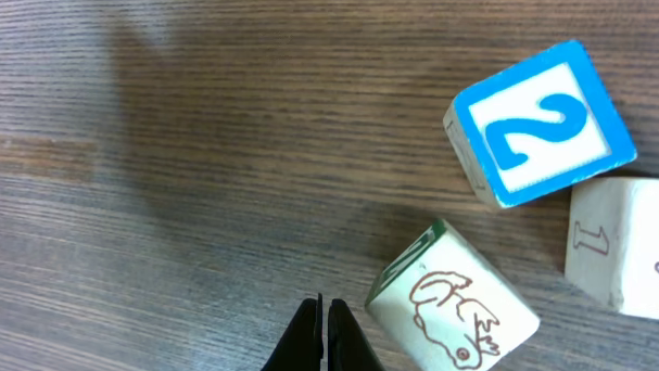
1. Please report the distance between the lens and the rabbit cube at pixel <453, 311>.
Estimated at 8.4 cm.
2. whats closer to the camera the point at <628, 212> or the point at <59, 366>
The point at <628, 212> is closest.
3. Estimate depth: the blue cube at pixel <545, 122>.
7.9 cm, roughly.
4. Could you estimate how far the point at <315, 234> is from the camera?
12.4 cm.
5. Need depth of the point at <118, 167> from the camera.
I'd say 14.3 cm.
